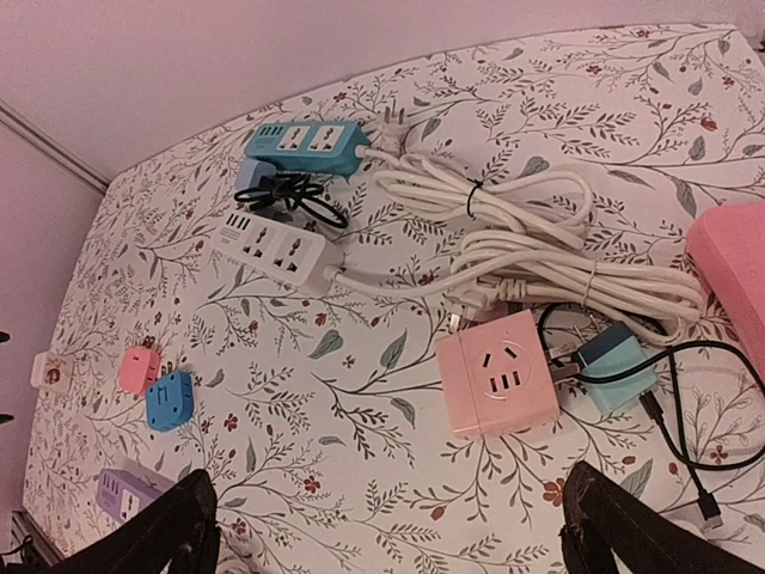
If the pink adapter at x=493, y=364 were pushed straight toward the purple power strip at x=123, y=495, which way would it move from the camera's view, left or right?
left
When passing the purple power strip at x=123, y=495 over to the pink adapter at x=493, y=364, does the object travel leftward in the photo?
no
